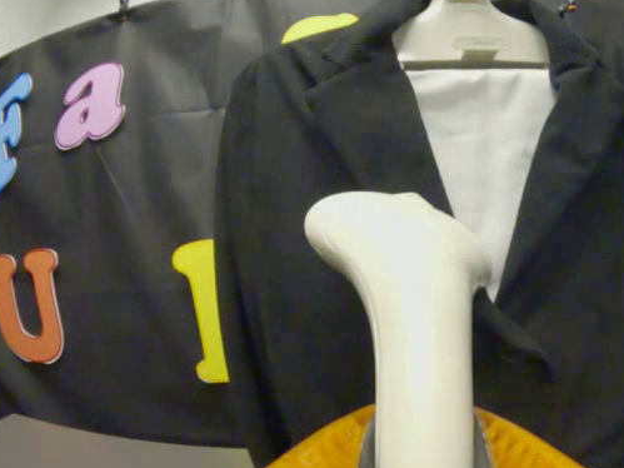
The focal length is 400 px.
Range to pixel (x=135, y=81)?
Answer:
77.3 centimeters.
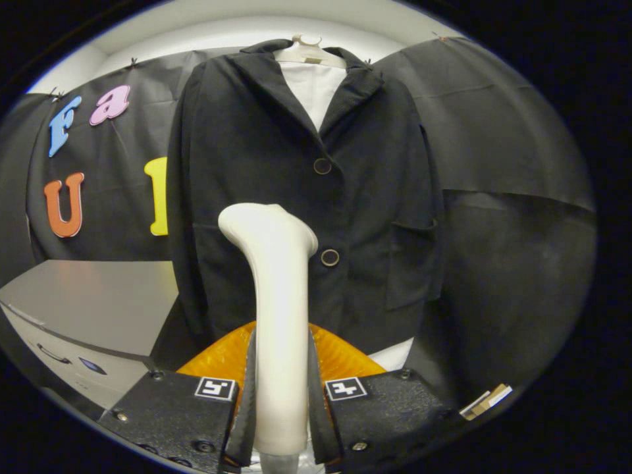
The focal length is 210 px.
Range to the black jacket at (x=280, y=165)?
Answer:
22.8 centimeters.
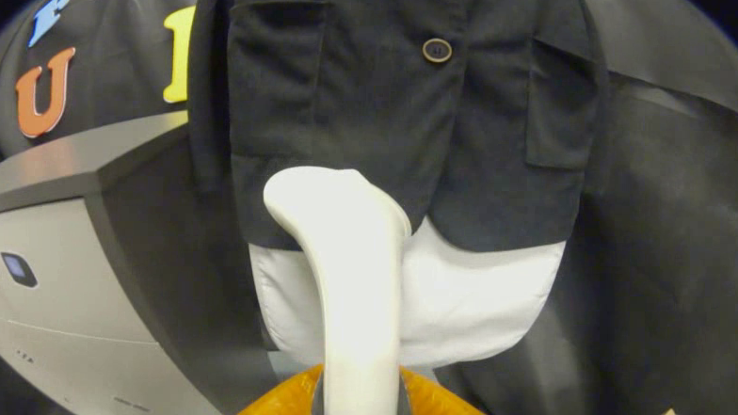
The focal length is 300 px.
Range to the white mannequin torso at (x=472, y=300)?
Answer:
28.6 centimeters.
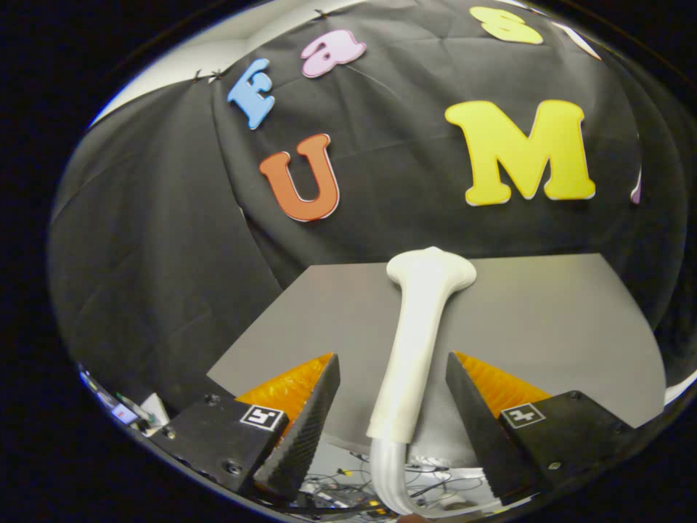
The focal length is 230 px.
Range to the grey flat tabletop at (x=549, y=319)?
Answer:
17.7 centimeters.
